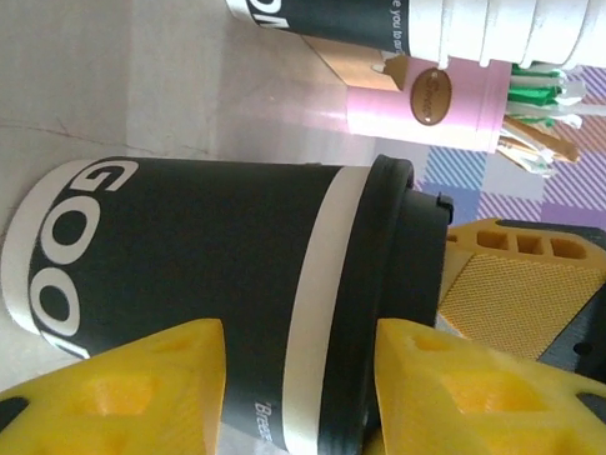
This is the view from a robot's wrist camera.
Horizontally in the image, which side of the dark paper cup at (125, 249) is the gripper on?
right
would the dark paper cup at (125, 249) travel farther from the camera or closer to it on its way to the round brown label?
farther
With the dark paper cup at (125, 249) as the fixed target, is the round brown label moved down or up in the image?
down
To end up at the pink cup at (450, 108), does the dark paper cup at (125, 249) have to move farther from the camera or closer to it?
farther
If the goal is to move the gripper away from the pink cup at (450, 108), is the correct sideways direction left or right?
left
